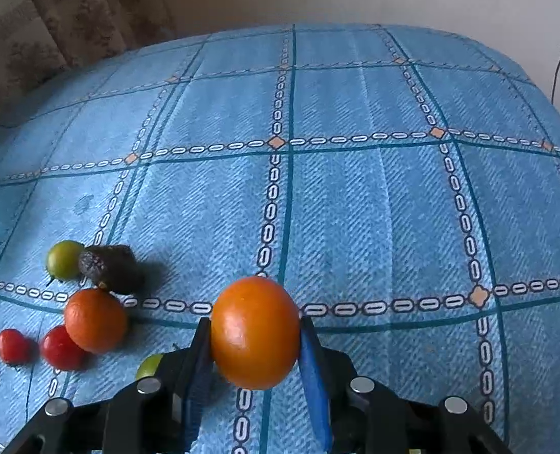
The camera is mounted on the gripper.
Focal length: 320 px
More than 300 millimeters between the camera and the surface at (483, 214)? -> No
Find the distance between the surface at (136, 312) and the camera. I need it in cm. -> From the lens, the surface at (136, 312) is about 17.0 centimeters away.
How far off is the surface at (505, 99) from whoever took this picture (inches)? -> Measured from the camera, the surface at (505, 99) is 9.6 inches away.
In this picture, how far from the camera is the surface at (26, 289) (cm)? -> The distance between the lens and the surface at (26, 289) is 18.3 centimeters.
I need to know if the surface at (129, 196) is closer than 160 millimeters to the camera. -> No
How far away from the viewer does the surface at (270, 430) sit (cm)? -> Along the camera's viewing axis, the surface at (270, 430) is 12.9 centimeters out.
